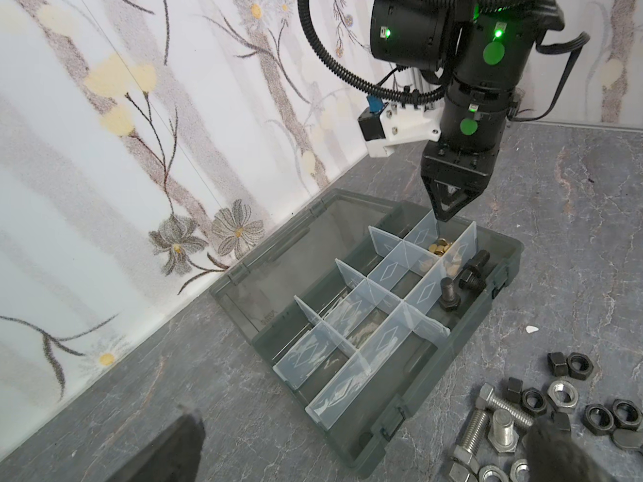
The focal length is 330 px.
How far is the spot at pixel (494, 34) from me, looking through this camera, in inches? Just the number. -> 8.3
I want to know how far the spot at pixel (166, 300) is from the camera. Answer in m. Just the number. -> 0.627
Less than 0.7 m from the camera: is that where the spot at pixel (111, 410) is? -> Yes
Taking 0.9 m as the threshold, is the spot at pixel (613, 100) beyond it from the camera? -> No
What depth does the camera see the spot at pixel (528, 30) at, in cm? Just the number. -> 20.2
